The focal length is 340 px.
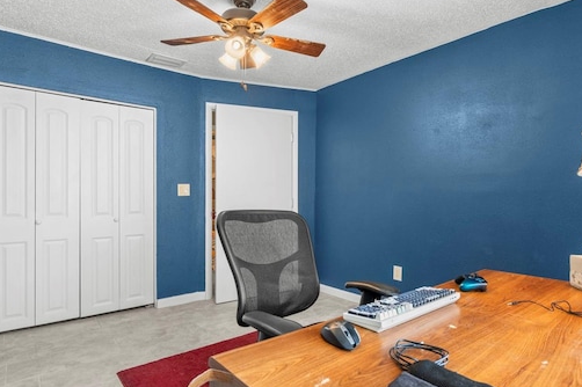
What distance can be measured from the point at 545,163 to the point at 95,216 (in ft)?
12.4

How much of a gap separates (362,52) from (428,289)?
7.89ft

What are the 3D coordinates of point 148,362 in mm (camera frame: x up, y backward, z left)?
(-1188, -2421, 990)

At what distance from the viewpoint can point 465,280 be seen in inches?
60.8

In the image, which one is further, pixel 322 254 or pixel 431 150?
pixel 322 254

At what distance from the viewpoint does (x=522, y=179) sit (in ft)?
7.83

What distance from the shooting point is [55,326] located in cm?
309

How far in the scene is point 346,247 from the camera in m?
3.84

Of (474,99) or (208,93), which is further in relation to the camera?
(208,93)

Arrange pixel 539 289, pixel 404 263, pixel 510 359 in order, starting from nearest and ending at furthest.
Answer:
pixel 510 359 → pixel 539 289 → pixel 404 263

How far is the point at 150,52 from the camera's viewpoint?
127 inches

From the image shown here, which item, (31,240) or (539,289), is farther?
(31,240)

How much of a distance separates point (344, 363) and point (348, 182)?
121 inches

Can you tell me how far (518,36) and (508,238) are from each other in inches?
58.2

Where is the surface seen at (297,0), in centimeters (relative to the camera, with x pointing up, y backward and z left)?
(100, -179, -4)

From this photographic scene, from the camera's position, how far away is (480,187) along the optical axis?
8.67ft

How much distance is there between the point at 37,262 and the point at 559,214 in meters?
4.11

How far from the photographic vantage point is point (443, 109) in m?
2.89

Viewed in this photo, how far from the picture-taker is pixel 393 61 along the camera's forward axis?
130 inches

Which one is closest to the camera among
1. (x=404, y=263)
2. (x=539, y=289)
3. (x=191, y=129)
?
(x=539, y=289)

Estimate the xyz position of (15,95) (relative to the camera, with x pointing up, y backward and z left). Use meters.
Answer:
(0.80, -2.96, 2.26)

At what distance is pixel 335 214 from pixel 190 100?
6.76 feet

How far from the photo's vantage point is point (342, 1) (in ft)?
7.48
